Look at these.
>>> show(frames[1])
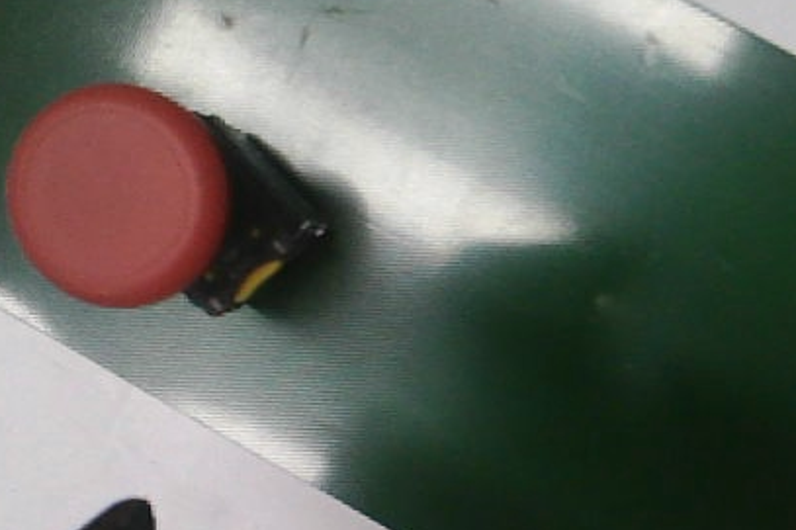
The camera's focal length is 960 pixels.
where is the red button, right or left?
left
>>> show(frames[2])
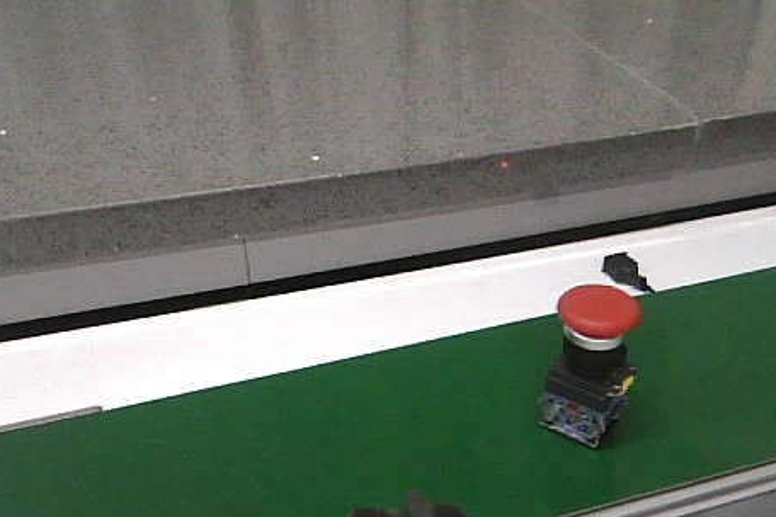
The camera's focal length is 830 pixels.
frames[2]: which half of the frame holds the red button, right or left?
right
